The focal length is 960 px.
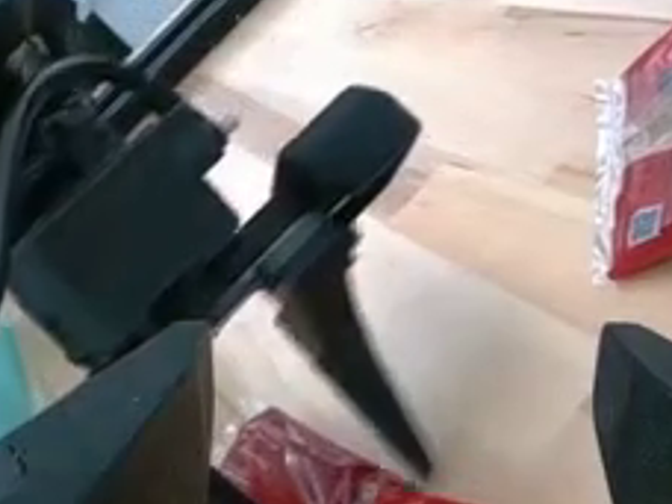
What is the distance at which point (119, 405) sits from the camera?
0.084 m

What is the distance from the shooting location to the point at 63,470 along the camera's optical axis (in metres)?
0.071

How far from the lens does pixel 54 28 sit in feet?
0.808

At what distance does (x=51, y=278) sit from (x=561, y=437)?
146 millimetres

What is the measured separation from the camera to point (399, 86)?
0.497 m

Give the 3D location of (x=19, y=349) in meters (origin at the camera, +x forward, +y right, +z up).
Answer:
(0.564, -0.187, -0.057)

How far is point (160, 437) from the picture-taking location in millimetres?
84

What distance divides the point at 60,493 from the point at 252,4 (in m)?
0.739

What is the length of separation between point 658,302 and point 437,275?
97 millimetres

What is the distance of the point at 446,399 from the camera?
1.027ft

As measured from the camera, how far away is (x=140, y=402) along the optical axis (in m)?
0.083

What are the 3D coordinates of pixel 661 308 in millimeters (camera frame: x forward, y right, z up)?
(283, 95, -16)

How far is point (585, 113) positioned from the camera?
0.376 meters

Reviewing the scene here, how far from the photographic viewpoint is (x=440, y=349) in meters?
0.331

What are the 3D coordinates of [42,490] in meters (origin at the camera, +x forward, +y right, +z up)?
(0.068, -0.021, -0.017)

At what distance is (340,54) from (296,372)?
264 mm
